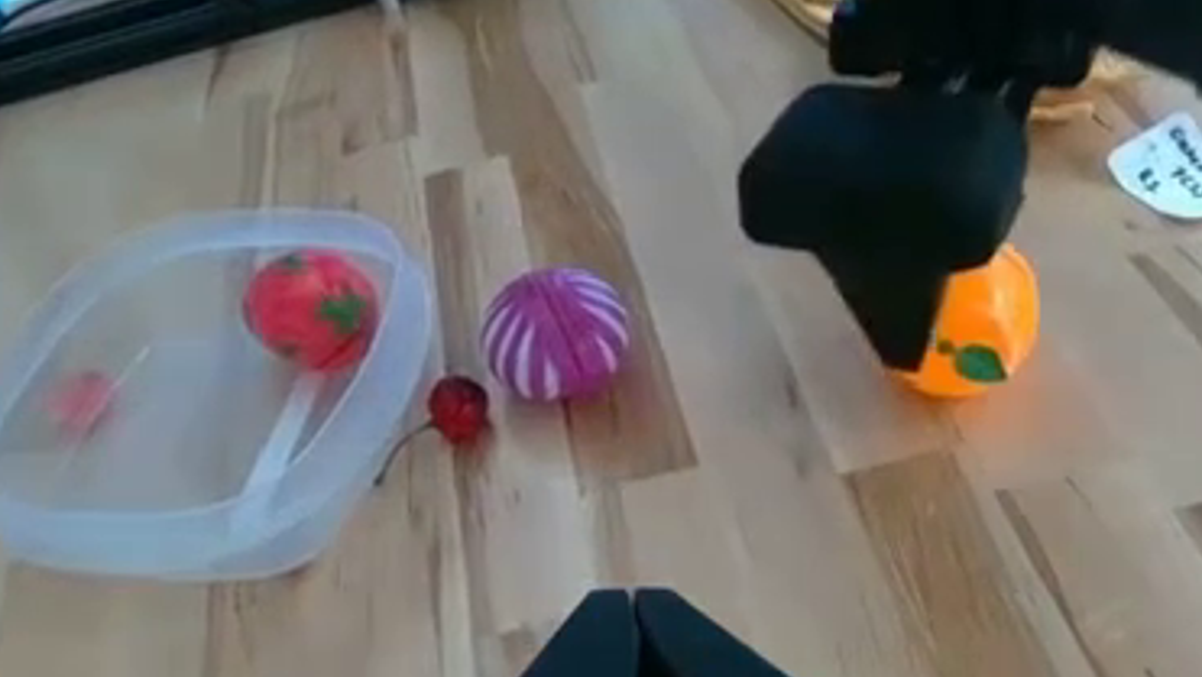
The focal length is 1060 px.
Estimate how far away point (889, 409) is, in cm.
37.5
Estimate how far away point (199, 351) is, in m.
0.47
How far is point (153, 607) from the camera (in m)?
0.38
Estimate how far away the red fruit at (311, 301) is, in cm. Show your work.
Actual size ≈ 4.9 cm
Edge pixels: (311, 251), (311, 370)
Size in pixels = 370 − 251 = 119 px
Distance from the camera = focal length × actual size ÷ size in pixels = 1060 × 4.9 ÷ 119 = 43.6 cm
